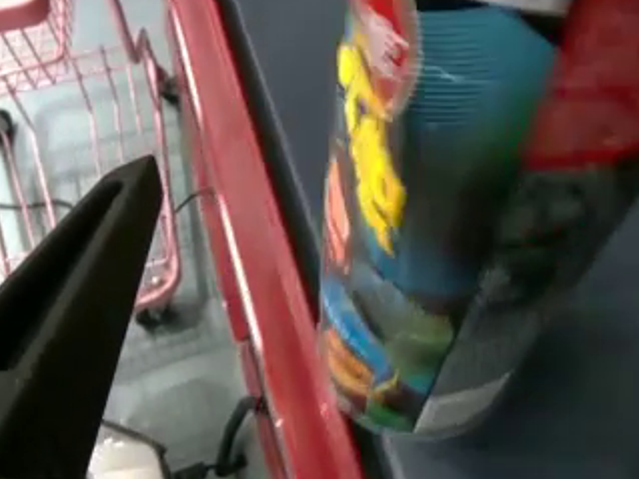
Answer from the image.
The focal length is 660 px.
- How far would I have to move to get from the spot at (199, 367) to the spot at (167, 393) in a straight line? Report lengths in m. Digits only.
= 0.07
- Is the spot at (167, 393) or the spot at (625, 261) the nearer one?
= spot at (625, 261)
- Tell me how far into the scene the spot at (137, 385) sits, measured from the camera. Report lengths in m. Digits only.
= 1.21
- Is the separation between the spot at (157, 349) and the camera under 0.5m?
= no
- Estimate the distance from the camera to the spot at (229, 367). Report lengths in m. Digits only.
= 1.19
